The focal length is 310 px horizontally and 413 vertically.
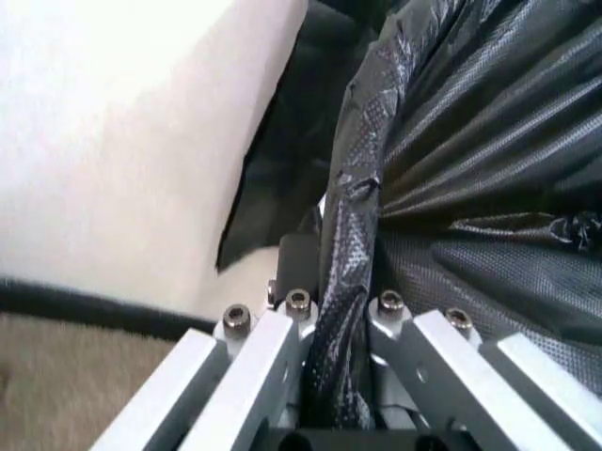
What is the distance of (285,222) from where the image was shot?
370 millimetres

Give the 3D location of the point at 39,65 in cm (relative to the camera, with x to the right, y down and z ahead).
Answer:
(-23.4, -11.0, 27.1)

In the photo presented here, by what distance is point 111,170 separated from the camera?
0.331 metres

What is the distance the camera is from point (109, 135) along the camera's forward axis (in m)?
0.312

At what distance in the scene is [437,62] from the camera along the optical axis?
139mm

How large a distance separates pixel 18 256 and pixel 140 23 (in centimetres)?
27.1

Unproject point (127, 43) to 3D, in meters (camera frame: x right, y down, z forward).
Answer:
(-0.157, -0.126, 0.275)

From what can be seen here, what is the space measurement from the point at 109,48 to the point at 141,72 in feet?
0.094

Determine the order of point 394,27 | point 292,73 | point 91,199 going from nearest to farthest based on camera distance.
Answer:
point 394,27 → point 292,73 → point 91,199

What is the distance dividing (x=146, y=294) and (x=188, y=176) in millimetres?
166

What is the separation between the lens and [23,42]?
0.261 m

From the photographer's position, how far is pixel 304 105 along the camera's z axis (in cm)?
28.6

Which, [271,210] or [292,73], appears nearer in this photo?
[292,73]

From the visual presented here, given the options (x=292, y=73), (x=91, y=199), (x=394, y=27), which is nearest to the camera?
(x=394, y=27)

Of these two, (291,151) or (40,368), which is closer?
(291,151)

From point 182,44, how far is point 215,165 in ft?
0.336

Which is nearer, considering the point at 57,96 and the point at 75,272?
the point at 57,96

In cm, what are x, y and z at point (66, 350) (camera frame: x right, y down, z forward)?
(-33.2, 13.2, 42.8)

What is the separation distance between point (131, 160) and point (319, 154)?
20.5 cm

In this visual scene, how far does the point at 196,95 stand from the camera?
1.015ft

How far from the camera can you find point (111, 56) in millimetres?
278

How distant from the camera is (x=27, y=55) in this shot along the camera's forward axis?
26.6 centimetres

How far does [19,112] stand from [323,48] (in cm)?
29.0
